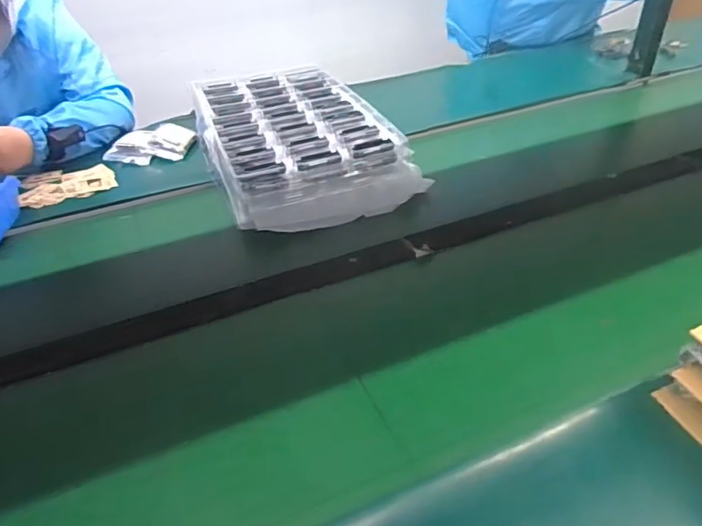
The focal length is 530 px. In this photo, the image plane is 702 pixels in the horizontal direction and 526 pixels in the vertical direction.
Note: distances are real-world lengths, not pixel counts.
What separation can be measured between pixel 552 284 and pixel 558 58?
0.911 m

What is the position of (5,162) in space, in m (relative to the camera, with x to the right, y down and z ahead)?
(-0.611, -0.178, 0.931)

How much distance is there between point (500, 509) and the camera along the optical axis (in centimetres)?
43.2

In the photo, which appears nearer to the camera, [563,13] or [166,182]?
[166,182]

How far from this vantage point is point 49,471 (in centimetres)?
66.5

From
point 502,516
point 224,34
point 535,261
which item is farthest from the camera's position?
point 224,34

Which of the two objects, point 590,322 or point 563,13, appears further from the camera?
point 563,13

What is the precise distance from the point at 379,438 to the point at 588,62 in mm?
1283

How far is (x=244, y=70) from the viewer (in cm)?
236.3

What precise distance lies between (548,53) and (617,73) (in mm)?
263

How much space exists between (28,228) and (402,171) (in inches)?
25.47

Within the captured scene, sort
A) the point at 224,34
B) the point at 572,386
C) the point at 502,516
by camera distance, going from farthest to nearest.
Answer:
1. the point at 224,34
2. the point at 572,386
3. the point at 502,516

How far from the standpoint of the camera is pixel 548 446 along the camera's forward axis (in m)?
0.472

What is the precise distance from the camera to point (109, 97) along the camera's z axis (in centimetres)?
108.0

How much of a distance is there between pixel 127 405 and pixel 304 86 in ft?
2.271

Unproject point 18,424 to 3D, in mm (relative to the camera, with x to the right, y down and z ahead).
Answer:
(-389, 189, 616)

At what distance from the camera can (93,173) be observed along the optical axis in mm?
922

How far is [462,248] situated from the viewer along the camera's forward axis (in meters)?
0.752

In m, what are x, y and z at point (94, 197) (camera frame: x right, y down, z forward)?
(-0.456, -0.116, 0.938)

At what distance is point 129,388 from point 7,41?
82.1 cm

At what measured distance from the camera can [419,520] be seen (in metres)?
0.421

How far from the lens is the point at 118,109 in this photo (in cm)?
109.4

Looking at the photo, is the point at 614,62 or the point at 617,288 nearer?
the point at 617,288
